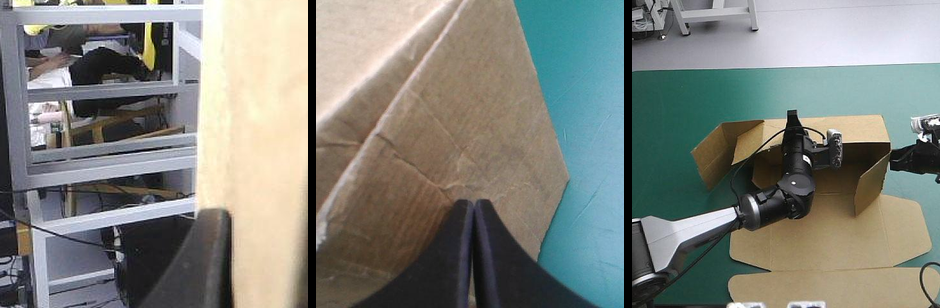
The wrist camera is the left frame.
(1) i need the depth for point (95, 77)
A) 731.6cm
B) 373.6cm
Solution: B) 373.6cm
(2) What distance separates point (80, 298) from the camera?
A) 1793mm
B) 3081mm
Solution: B) 3081mm
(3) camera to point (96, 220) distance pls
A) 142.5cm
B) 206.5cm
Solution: B) 206.5cm
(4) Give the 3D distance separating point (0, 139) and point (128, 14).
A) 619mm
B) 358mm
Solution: A) 619mm
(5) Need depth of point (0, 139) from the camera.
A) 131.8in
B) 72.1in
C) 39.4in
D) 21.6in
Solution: B) 72.1in
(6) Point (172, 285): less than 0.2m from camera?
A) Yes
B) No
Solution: A) Yes
